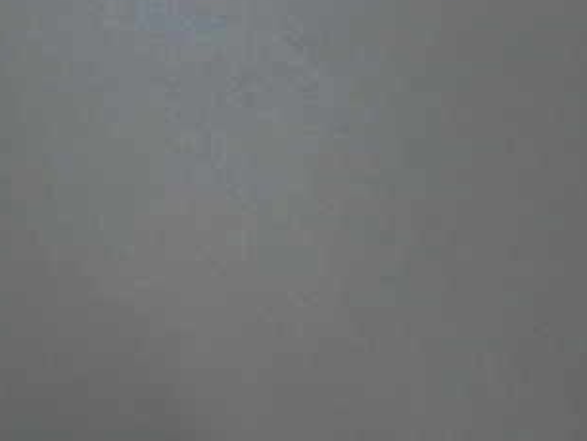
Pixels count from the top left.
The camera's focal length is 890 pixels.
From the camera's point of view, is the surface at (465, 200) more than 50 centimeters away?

Nope

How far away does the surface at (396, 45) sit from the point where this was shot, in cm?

26.3 centimeters

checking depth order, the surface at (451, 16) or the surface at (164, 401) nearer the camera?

The surface at (164, 401)

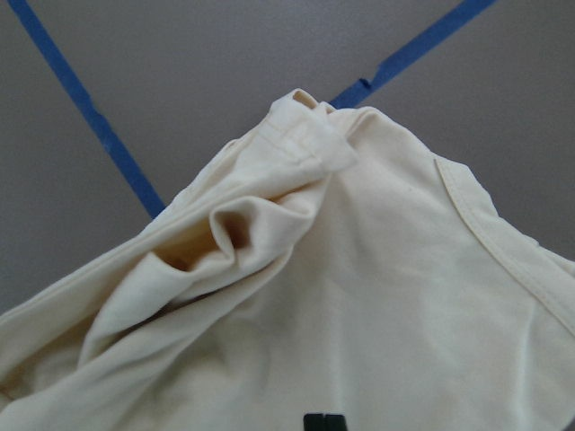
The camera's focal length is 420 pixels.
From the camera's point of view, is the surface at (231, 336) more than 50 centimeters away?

Nope

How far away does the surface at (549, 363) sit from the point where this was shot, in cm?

18.5 centimeters

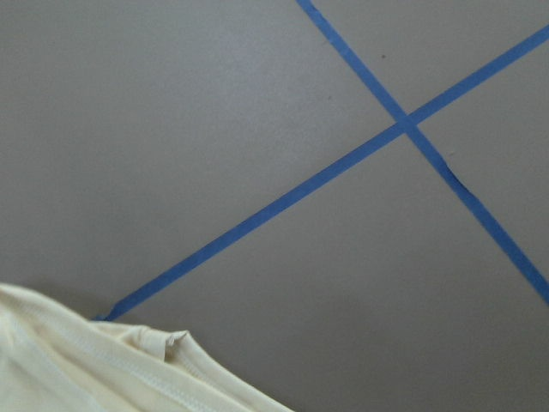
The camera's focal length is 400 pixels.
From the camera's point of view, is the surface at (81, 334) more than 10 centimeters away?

Yep

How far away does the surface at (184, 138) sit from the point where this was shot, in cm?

32.2 centimeters

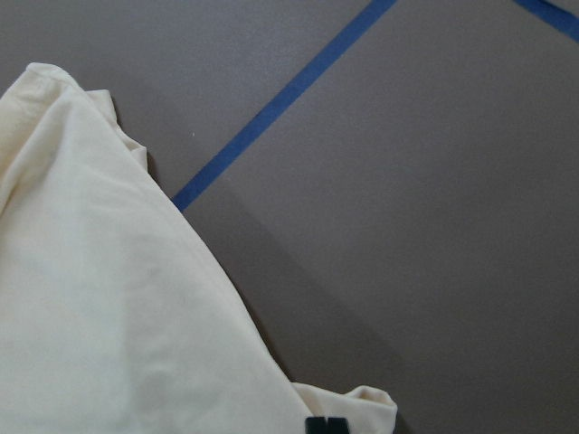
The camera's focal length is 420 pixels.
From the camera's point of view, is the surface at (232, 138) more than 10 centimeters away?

Yep

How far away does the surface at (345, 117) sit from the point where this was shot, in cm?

21.3 centimeters

